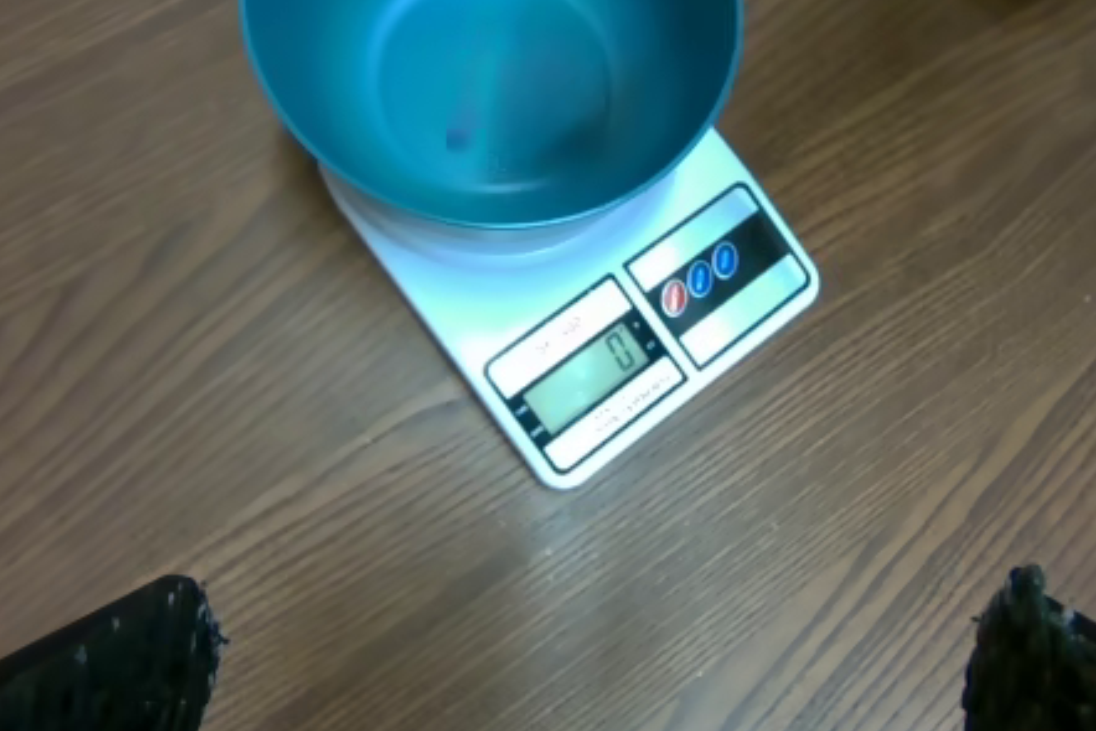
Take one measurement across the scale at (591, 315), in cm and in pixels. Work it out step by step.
Physical span ≈ 15.0 cm
Edge pixels: (437, 340), (718, 137)
Span in pixels = √((718 − 437)² + (340 − 137)²) = 347 px
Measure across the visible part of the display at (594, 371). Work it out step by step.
Physical span ≈ 5.1 cm
Edge pixels: (538, 415), (636, 339)
Span in pixels = √((636 − 538)² + (415 − 339)²) = 124 px
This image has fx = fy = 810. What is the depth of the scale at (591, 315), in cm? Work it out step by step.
Distance = focal length × physical span ÷ span in pixels = 810 × 15.0 ÷ 347 = 35.0 cm
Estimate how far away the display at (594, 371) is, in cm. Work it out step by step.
Distance = focal length × physical span ÷ span in pixels = 810 × 5.1 ÷ 124 = 33.3 cm
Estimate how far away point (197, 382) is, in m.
0.33
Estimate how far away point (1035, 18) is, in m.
0.42
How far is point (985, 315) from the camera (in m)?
0.38
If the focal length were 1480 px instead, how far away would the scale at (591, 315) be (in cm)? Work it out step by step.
Distance = focal length × physical span ÷ span in pixels = 1480 × 15.0 ÷ 347 = 64.0 cm
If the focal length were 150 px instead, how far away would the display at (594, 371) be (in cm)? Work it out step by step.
Distance = focal length × physical span ÷ span in pixels = 150 × 5.1 ÷ 124 = 6.2 cm
